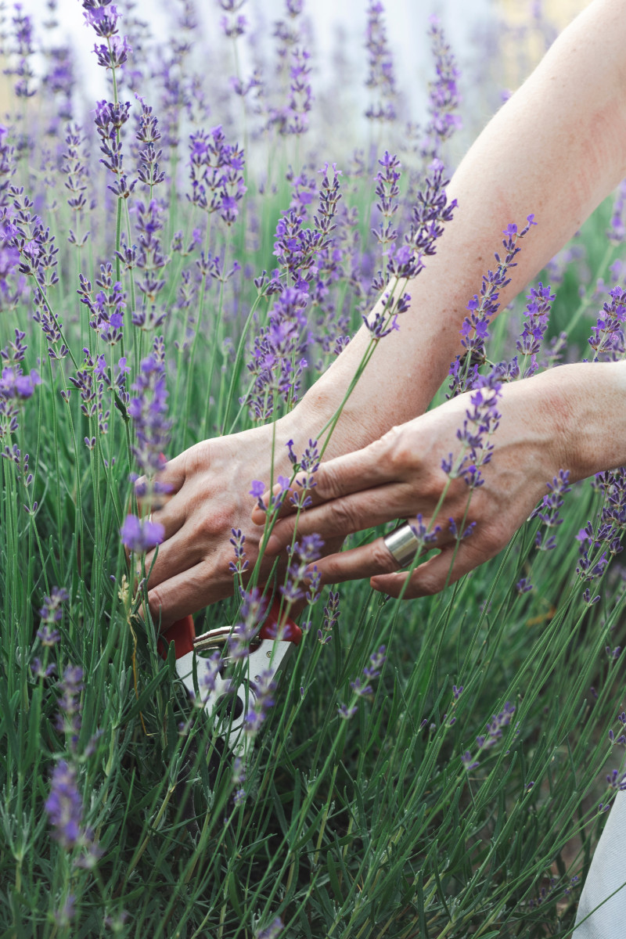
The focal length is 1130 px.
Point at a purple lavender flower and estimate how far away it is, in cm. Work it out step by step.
Position in the image: (484, 313)
Edges: (452, 395), (530, 215)
Span in the image = sqrt((530 - 452)^2 + (395 - 215)^2) = 196 px
True span ≈ 11.3 cm
Distance = focal length * true span / span in the image = 1130 * 11.3 / 196 = 65.1 cm
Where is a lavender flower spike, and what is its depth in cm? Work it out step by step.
Position in the image: (66, 807)
Edges: (61, 760), (70, 850)
Span in the image = sqrt((70 - 61)^2 + (850 - 760)^2) = 90 px
True span ≈ 3.7 cm
Distance = focal length * true span / span in the image = 1130 * 3.7 / 90 = 46.5 cm
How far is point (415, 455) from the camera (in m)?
0.595
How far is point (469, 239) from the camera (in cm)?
72.9
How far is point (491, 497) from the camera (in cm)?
61.1
